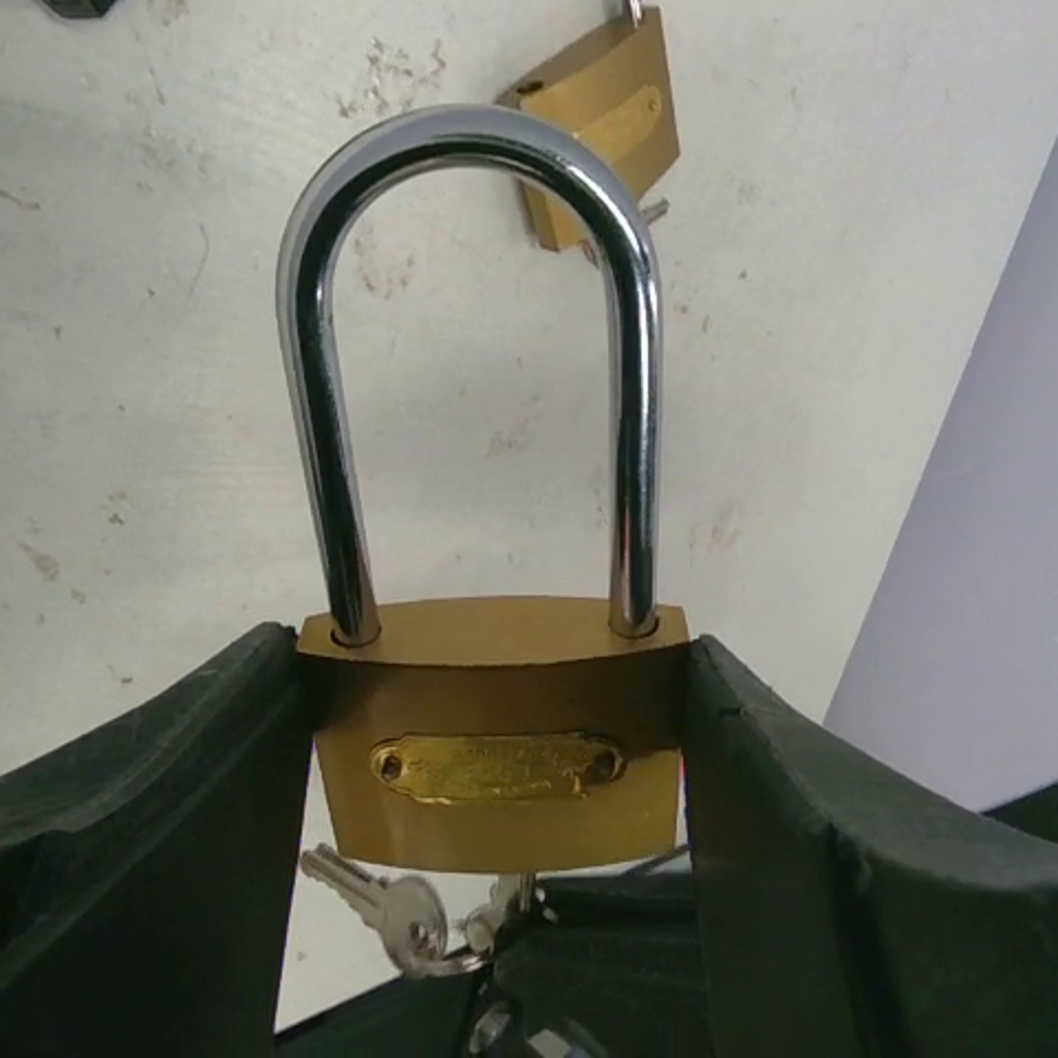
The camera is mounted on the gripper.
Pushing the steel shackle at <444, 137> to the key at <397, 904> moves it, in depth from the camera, farther
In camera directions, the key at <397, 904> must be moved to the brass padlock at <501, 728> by 2.0 cm right, 4.1 cm up and 4.6 cm back.
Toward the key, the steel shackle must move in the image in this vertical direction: down.
